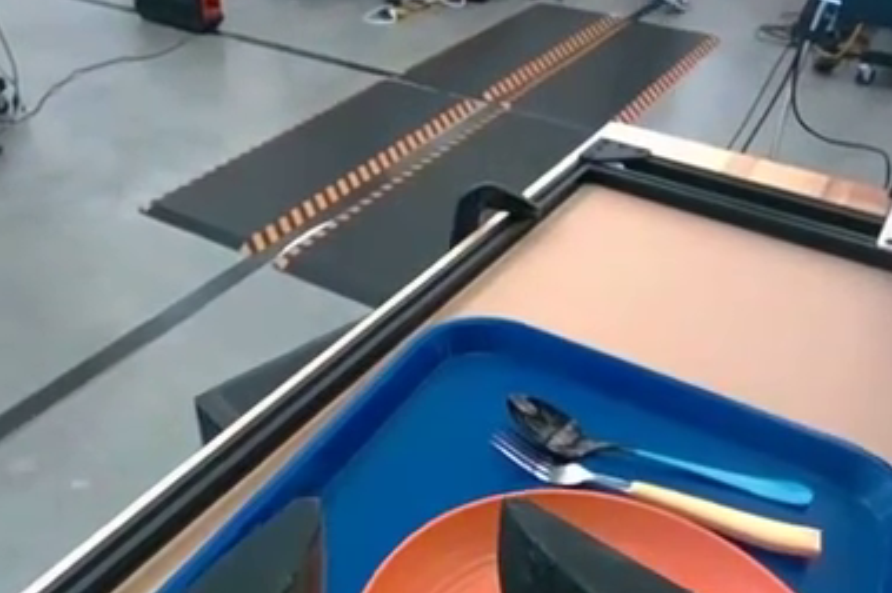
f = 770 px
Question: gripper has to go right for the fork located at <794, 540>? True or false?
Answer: True

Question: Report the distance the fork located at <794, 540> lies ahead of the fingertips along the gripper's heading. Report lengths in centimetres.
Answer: 31.2cm

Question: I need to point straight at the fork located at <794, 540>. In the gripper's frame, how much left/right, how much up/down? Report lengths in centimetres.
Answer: 26.5cm right, 18.6cm down

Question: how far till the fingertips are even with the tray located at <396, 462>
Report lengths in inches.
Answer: 15.7in

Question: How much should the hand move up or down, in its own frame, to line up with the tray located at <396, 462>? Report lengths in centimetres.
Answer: 17.4cm down

